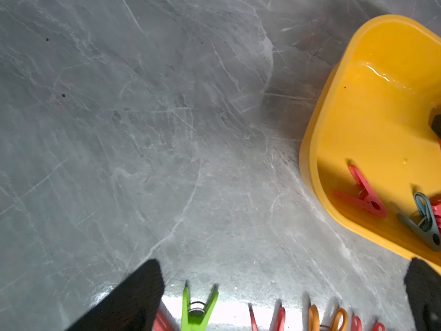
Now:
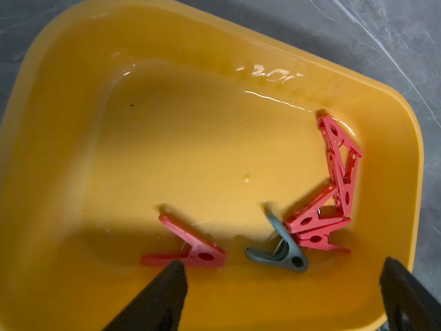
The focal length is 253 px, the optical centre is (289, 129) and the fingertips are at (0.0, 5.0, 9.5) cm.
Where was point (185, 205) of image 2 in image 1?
[362, 165]
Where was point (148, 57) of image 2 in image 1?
[362, 58]
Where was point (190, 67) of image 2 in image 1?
[382, 71]
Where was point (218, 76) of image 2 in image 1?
[395, 81]
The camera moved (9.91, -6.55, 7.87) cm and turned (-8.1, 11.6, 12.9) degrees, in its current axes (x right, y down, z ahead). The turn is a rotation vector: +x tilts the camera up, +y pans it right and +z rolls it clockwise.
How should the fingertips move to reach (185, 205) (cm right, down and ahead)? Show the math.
Match in image 1: (362, 165)
Lens distortion: small
Corrected for the turn = (362, 165) rotated by (8.1, -11.6, -12.9) degrees = (311, 118)
Shift in x = 311 - 185 = 126 px
Pixels from centre = 311 - 289 = 22 px
Depth = (focal length * move right - pixels from centre * move ahead) / shift = (253 * 9.91 - 22 * 7.87) / 126 = (2507.23 - 173.14) / 126 = 2334.09 / 126 = 18.5 cm
Right of the camera ≈ -7.6 cm
Down from the camera ≈ 5.2 cm
From the fingertips = (right, down, depth) - fingertips = (-7.6, 5.2, 18.5) - (0.0, 5.0, 9.5) = (-7.6, 0.2, 9.0) cm
Between the fingers? no
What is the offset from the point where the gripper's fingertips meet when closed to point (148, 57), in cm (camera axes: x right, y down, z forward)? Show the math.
Match in image 1: (362, 58)
Lens distortion: small
Corrected for the turn = (362, 58) rotated by (8.1, -11.6, -12.9) degrees = (290, 11)
Shift in x = 290 - 148 = 142 px
Pixels from centre = 290 - 289 = 1 px
Depth = (focal length * move right - pixels from centre * move ahead) / shift = (253 * 9.91 - 1 * 7.87) / 142 = (2507.23 - 7.87) / 142 = 2499.36 / 142 = 17.6 cm
Right of the camera ≈ -9.8 cm
Down from the camera ≈ -4.7 cm
From the fingertips = (right, down, depth) - fingertips = (-9.8, -4.7, 17.6) - (0.0, 5.0, 9.5) = (-9.8, -9.7, 8.1) cm
Between the fingers? no
